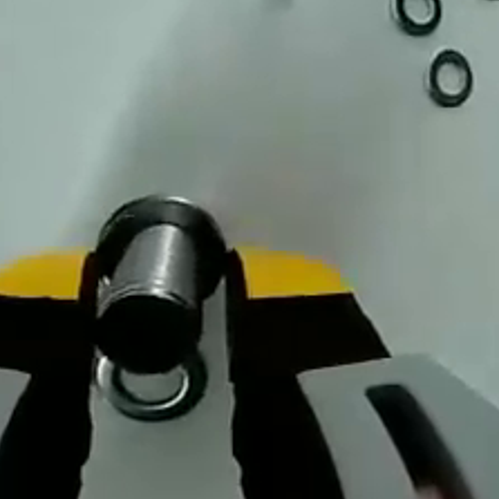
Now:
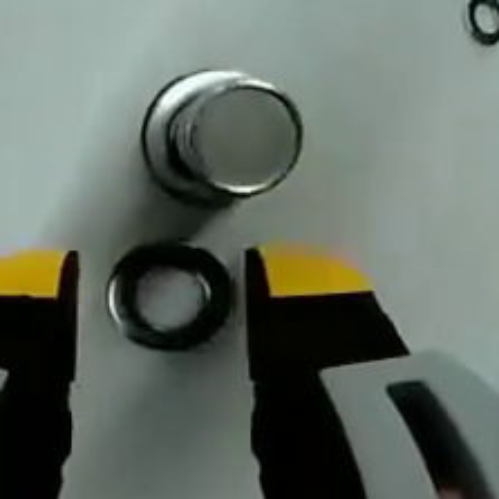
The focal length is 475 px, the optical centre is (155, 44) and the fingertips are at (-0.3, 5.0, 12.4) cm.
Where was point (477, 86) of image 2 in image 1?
[450, 145]
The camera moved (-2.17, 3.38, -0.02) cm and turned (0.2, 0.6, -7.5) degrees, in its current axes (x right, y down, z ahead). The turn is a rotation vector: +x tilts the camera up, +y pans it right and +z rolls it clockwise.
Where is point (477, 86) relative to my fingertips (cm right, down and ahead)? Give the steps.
In image 1: (450, 145)
Lens distortion: too large to triangulate
Estimated depth: about 13.7 cm
Right of the camera: about 11.2 cm
Down from the camera: about 1.5 cm
Offset = (right, down, depth) - fingertips = (11.2, 1.5, 13.7) - (-0.3, 5.0, 12.4) = (11.5, -3.5, 1.3) cm
Between the fingers? no
